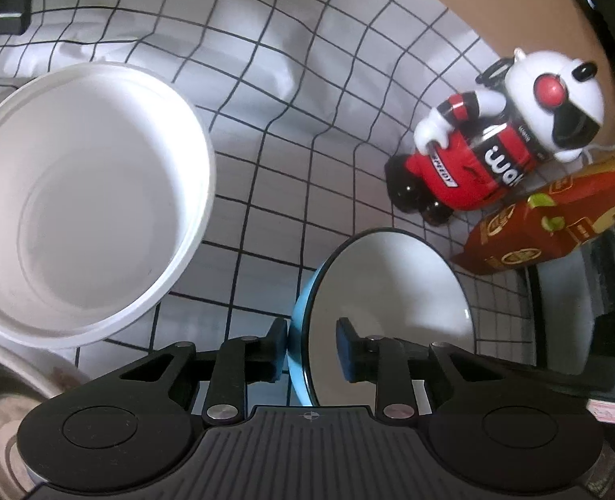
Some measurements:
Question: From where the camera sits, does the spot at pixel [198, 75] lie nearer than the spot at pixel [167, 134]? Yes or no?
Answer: no

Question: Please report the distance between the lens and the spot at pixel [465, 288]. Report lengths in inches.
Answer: It's roughly 12.3 in from the lens.

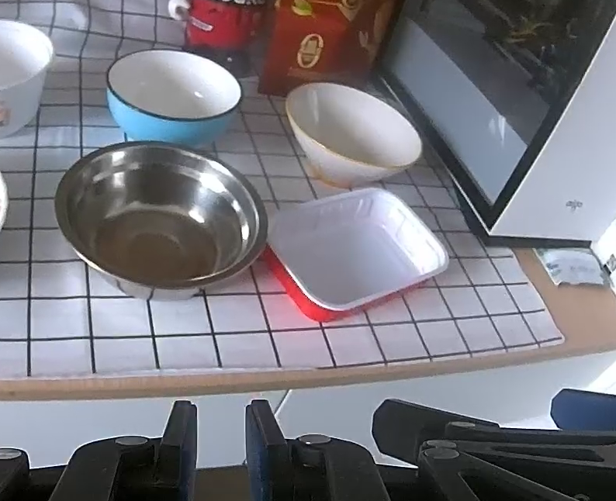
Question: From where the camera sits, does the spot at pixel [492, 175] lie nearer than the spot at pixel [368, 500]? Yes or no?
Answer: no

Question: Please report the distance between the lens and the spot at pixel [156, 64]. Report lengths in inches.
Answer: It's roughly 22.8 in from the lens.

